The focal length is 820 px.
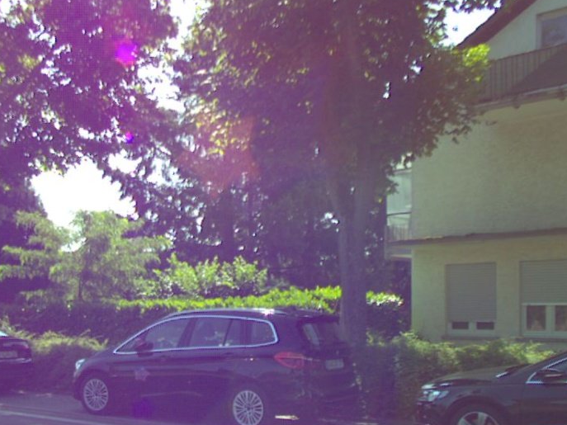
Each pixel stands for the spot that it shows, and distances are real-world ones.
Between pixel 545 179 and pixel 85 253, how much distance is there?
450 inches

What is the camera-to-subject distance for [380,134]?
12681 mm

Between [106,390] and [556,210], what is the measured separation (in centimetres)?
1172

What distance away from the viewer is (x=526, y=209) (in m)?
20.0

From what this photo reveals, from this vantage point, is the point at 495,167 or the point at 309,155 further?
the point at 495,167

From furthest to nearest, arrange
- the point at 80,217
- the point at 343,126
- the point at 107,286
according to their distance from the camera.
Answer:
1. the point at 107,286
2. the point at 80,217
3. the point at 343,126

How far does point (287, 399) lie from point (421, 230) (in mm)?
11835

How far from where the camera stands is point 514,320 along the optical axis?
19.9 m

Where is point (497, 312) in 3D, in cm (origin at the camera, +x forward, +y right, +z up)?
(2026, 483, -230)

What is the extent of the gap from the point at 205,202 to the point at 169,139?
14.0ft

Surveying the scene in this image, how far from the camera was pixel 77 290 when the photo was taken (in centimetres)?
2392

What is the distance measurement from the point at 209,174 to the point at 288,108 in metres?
23.4

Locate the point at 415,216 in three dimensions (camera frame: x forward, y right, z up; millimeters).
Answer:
(21740, 3182, -149)

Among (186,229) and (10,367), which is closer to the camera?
(10,367)

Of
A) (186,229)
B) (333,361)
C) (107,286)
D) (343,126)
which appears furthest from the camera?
(186,229)

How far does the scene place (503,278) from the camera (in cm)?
2019

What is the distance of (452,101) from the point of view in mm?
12116

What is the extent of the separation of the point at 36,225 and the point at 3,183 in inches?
119

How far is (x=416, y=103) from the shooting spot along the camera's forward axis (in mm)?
13088

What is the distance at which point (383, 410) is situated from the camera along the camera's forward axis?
12188 millimetres

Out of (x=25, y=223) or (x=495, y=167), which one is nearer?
(x=495, y=167)

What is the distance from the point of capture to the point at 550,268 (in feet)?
64.5

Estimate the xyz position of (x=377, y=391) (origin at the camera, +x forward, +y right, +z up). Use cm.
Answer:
(1246, 134, -258)
